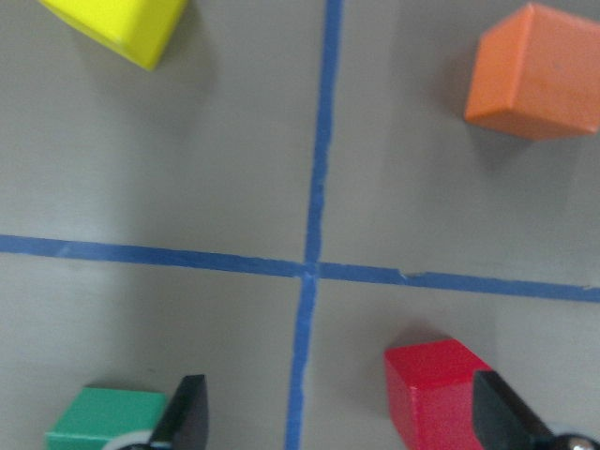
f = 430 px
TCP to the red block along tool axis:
0.07 meters
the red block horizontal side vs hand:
right
